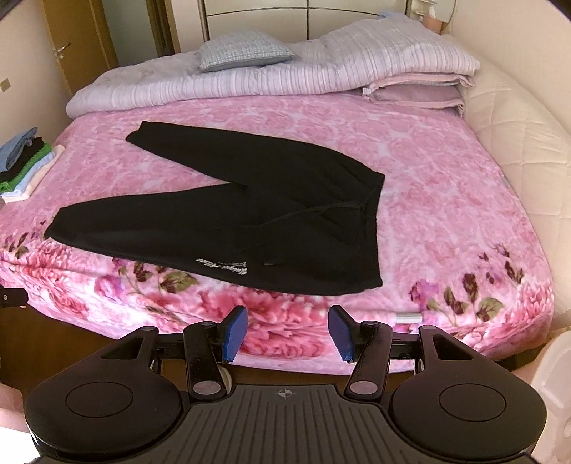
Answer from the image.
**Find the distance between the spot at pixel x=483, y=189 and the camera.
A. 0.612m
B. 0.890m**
A.

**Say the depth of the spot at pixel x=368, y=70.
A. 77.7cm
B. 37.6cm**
A.

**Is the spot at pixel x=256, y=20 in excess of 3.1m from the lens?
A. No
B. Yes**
A.

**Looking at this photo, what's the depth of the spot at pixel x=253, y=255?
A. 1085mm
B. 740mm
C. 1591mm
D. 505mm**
D.

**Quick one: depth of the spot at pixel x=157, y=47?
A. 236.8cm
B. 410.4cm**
A.

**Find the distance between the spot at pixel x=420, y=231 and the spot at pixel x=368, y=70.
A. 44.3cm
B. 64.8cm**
B.

